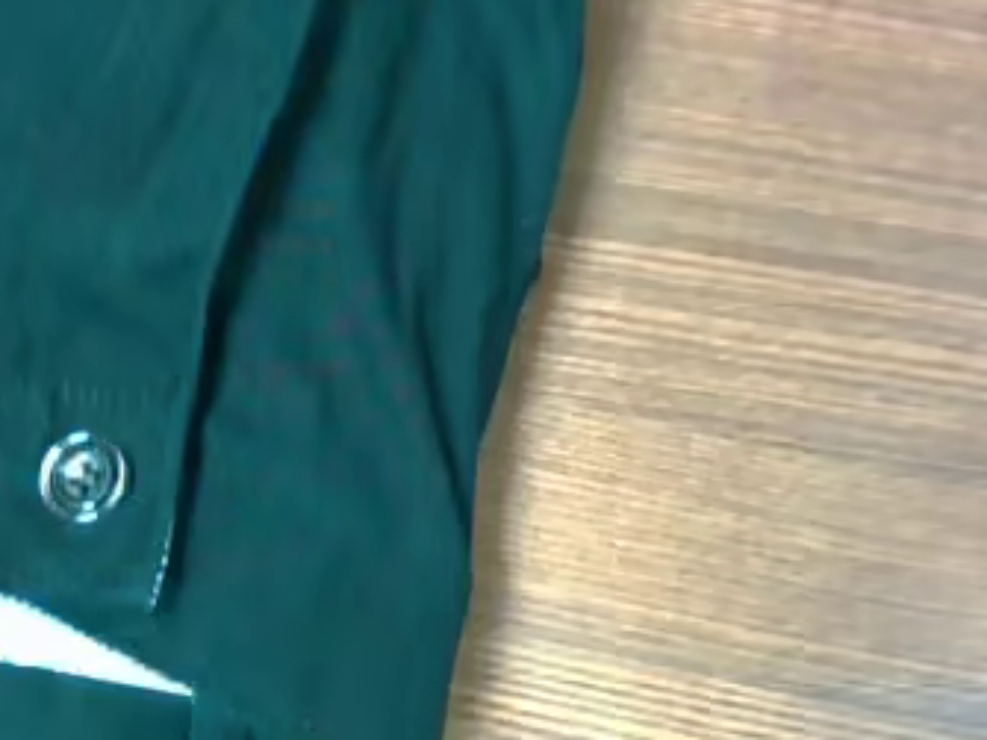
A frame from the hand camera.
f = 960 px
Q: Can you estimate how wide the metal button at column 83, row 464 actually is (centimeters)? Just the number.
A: 1.4
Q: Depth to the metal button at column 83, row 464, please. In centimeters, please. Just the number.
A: 16.1
